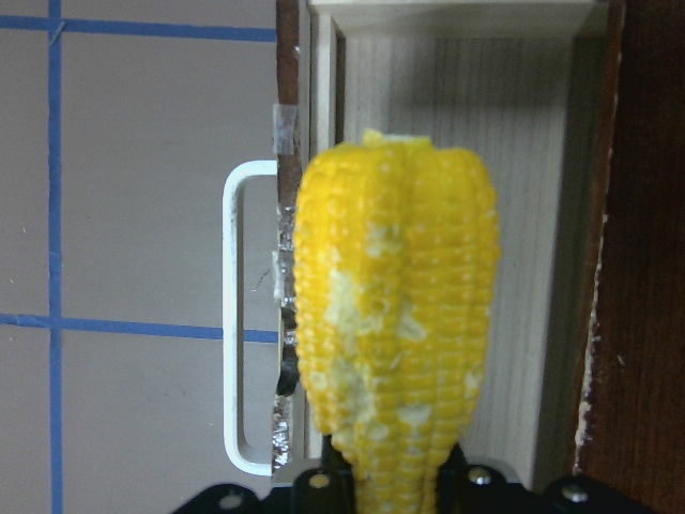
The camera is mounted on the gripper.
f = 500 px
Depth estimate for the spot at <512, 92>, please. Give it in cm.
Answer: 26.4cm
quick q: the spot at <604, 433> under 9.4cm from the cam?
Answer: No
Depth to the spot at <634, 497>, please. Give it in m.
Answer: 0.202m
